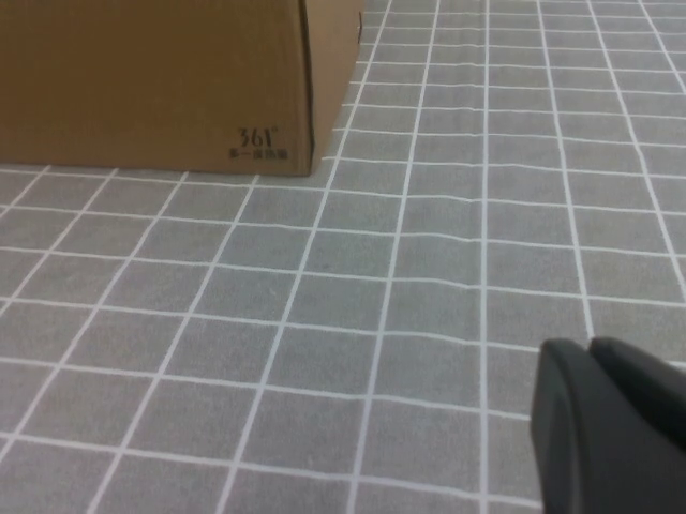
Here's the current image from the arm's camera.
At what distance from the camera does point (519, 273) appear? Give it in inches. 13.3
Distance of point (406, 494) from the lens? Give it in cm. 24.4
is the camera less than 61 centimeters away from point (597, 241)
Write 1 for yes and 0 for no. 1
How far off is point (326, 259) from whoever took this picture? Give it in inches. 13.9
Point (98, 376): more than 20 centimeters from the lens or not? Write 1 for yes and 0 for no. 1
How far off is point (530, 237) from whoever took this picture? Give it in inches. 14.2
